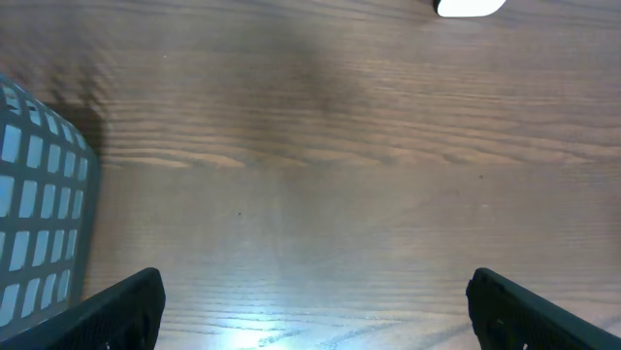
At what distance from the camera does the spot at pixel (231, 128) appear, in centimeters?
37.6 centimeters
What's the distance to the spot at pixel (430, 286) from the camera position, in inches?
14.4 inches
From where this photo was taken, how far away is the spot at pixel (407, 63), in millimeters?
410 millimeters
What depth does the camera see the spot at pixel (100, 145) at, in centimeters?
36.0 centimeters
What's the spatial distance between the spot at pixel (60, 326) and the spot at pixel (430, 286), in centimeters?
37.0 centimeters
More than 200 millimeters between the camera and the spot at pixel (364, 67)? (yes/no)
yes
